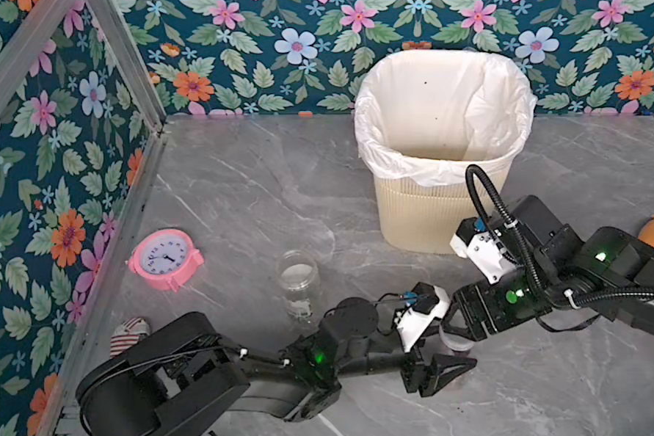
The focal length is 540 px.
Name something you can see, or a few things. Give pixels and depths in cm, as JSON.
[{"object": "white plastic bin liner", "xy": [440, 117], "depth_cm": 98.4}]
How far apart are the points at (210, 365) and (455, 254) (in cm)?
34.2
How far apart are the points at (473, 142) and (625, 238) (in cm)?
43.0
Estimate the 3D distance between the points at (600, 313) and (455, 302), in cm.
18.6
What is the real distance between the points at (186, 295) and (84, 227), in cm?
23.7
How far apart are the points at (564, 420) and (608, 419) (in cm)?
6.7
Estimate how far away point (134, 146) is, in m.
1.21
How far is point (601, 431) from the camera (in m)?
0.82
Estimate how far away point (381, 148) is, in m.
0.78
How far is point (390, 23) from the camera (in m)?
1.07
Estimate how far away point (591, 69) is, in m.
1.16
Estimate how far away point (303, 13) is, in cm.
105.5
